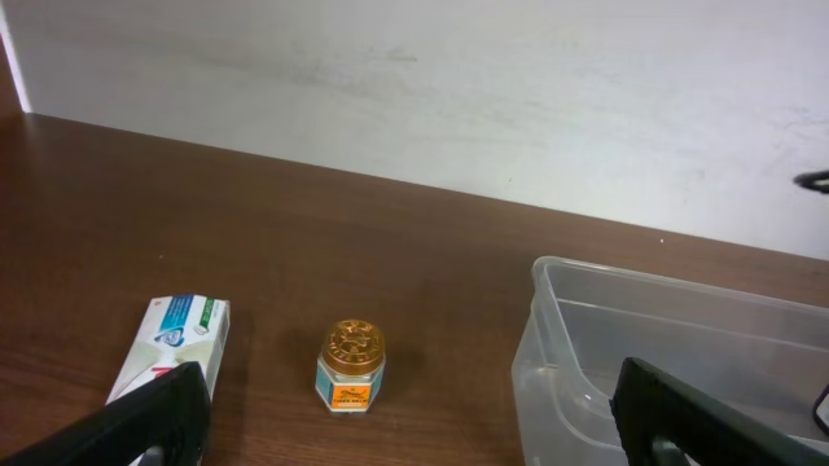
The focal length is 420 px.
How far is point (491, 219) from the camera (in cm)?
56.7
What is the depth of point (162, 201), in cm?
46.0
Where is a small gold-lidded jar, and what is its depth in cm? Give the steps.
Pixel: (352, 355)
Opposite edges: (350, 320), (350, 412)
Span in pixels = 412 - 320 = 92 px
Physical span ≈ 5.9 cm
Depth = focal length * physical span / span in pixels = 420 * 5.9 / 92 = 26.9 cm
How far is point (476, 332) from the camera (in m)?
0.368
